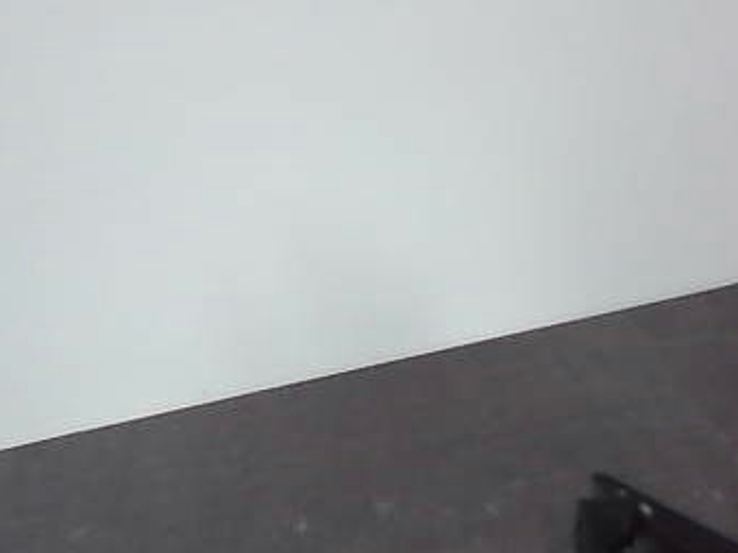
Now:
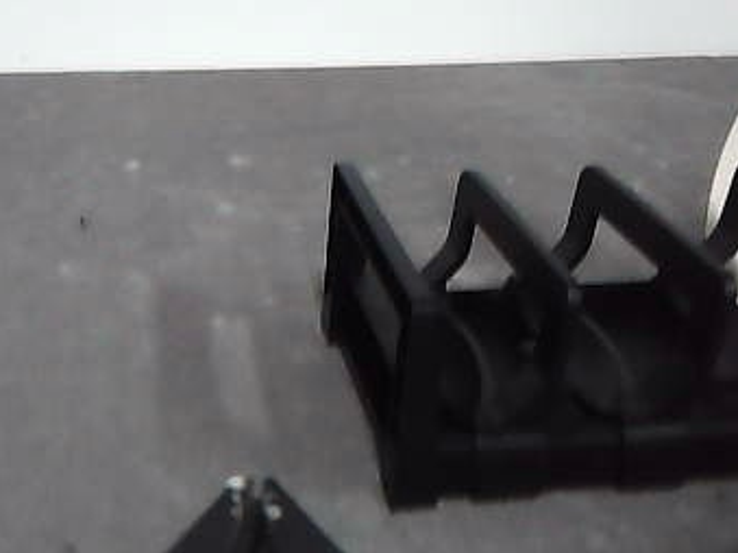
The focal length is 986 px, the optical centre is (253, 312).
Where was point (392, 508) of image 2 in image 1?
out of view
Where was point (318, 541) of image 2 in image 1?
on the gripper
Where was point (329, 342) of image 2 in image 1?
out of view
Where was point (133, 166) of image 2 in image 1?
[303, 527]
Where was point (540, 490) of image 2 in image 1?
out of view
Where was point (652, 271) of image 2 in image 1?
out of view
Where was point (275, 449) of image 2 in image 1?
out of view
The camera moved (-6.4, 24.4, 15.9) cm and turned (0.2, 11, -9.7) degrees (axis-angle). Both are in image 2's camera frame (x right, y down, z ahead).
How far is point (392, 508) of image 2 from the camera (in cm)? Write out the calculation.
Same point in image 1: out of view, so can't triangulate
Depth ≈ 32.4 cm
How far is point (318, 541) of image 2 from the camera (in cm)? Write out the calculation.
Same point in image 1: it moves with the camera, so can't triangulate
Depth ≈ 11.1 cm
